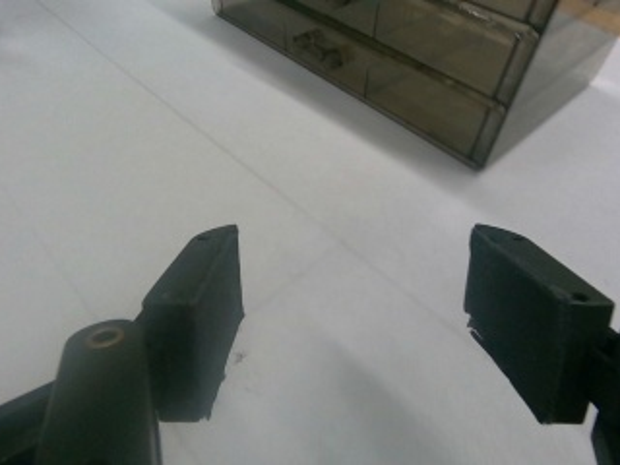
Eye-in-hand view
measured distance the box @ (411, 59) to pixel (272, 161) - 3.3 in
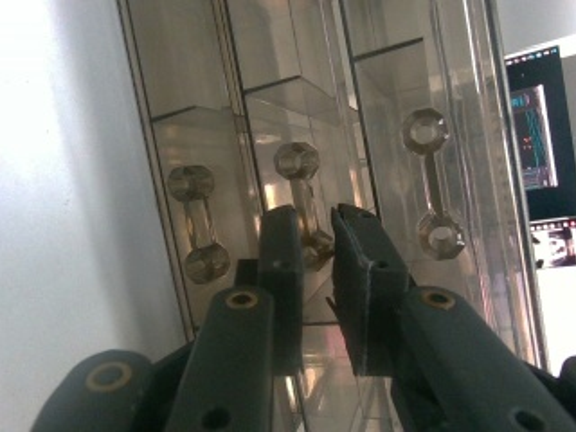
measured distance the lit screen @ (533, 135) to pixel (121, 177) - 63.1 in
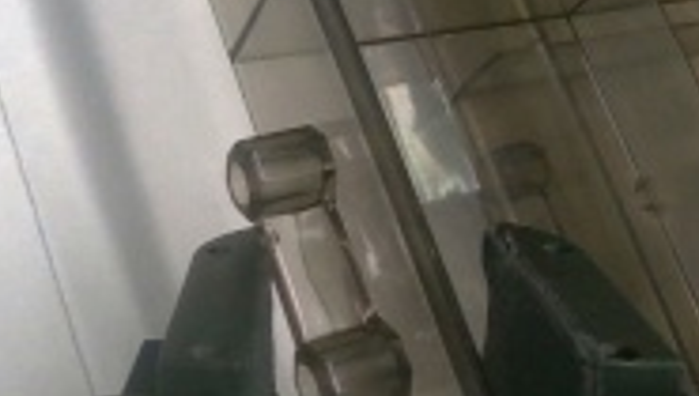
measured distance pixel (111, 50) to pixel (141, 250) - 1.6 in
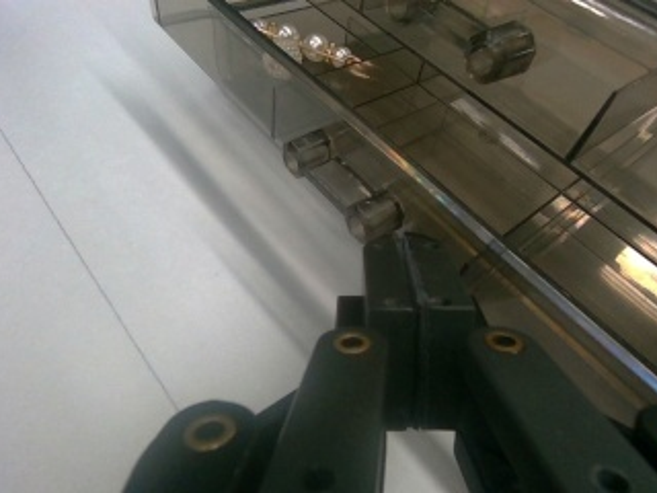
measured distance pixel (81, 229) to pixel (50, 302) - 1.1 in
